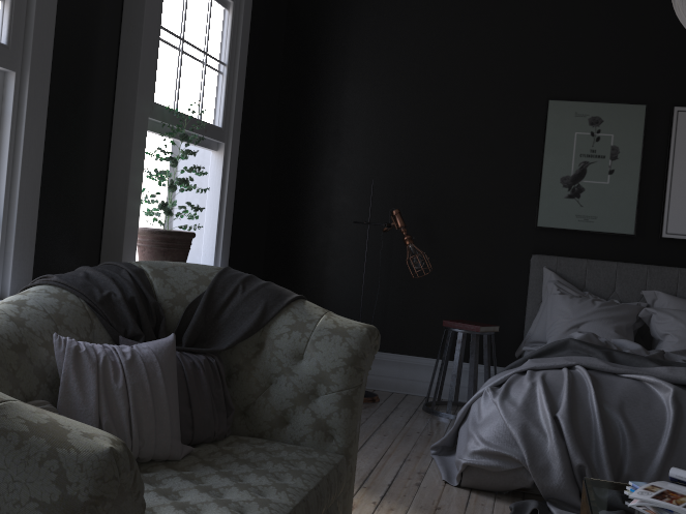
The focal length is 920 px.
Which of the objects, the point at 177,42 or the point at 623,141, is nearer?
the point at 177,42

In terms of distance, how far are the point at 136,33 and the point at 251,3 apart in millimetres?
1944

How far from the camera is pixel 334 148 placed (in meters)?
8.09

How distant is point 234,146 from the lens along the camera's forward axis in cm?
670

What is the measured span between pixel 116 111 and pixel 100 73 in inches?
10.0

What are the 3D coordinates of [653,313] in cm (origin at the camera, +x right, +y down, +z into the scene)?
(234, 43, 710)

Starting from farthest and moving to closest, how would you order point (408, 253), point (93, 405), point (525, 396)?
point (408, 253), point (525, 396), point (93, 405)

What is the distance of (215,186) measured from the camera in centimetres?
660

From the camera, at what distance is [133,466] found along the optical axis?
65.7 inches

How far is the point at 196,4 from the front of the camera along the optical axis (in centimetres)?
585

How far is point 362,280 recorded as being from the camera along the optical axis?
8.05 m

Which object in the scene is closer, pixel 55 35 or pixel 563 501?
pixel 55 35

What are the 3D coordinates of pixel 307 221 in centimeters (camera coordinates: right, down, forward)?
(-31, -31, 814)

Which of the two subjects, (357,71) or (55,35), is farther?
(357,71)

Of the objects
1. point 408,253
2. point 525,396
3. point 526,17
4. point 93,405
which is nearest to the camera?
point 93,405

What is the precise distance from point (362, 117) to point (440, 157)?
30.3 inches

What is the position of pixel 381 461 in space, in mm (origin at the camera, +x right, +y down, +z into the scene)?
(225, 1218, 5519)

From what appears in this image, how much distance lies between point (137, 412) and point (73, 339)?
34 centimetres

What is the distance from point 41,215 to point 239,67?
263 centimetres

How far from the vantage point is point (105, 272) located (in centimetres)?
382

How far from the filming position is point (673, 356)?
630 centimetres

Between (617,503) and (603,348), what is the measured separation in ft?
9.30

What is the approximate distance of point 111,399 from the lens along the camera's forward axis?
3.19m
